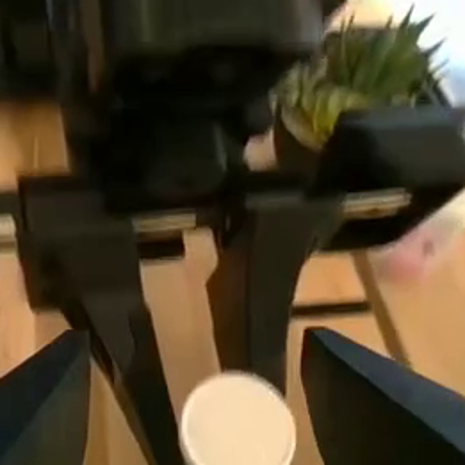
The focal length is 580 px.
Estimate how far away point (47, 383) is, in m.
0.08
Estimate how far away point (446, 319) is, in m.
0.24
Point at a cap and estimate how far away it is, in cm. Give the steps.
Location: (237, 439)
Edge pixels: (179, 435), (294, 435)
Apparent span = 294 - 179 = 115 px
Actual span: about 2.7 cm
Distance from the camera = focal length * actual span / apparent span = 580 * 2.7 / 115 = 13.6 cm
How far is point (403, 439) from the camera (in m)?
0.07
